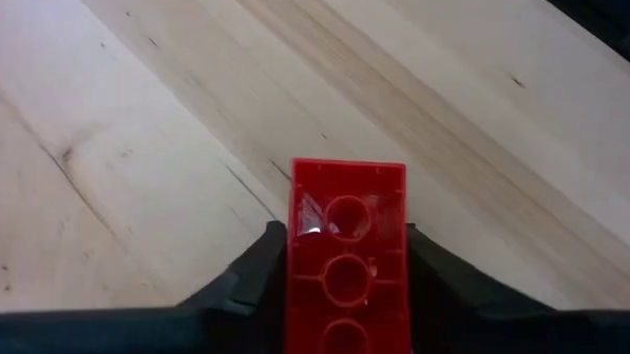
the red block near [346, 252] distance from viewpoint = 9 centimetres
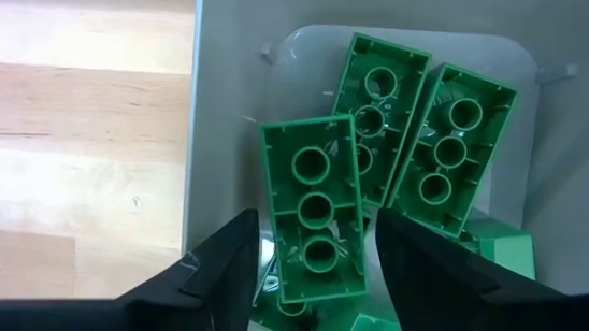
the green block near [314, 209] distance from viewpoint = 10 centimetres
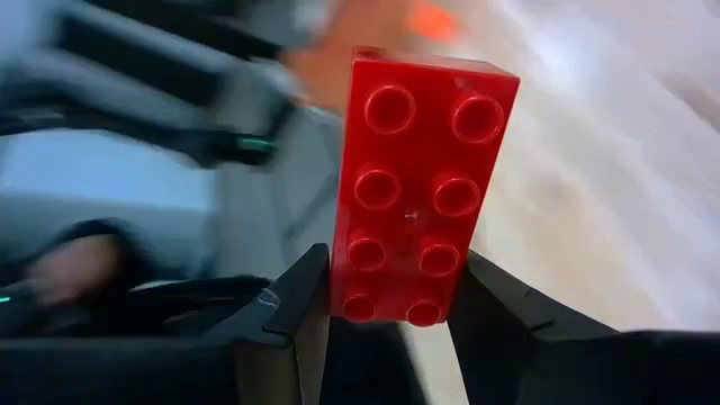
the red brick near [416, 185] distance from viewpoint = 8 centimetres
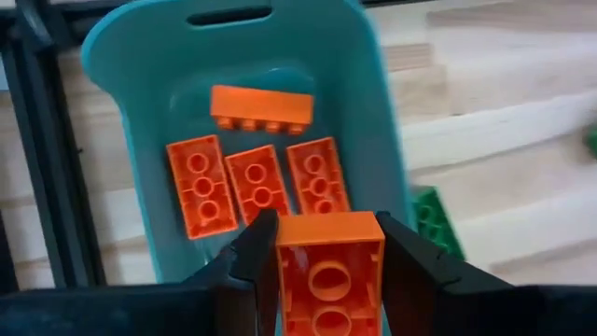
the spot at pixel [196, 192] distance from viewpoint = 20 centimetres
